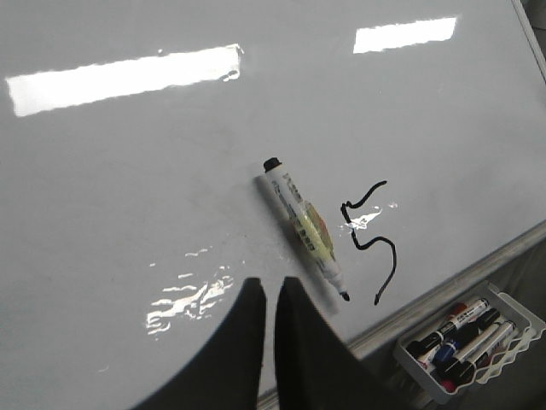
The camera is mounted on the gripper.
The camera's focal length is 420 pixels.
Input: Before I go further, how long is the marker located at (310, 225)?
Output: 124mm.
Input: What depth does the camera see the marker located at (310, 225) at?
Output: 324mm.
